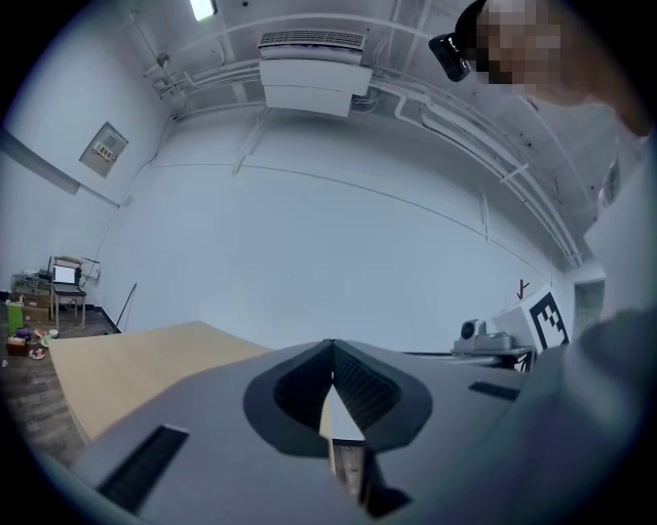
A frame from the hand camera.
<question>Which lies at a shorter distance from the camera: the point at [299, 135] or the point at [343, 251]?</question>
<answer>the point at [343, 251]</answer>
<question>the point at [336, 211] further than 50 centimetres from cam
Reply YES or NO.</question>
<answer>YES</answer>
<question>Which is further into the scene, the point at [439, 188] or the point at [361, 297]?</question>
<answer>the point at [439, 188]</answer>
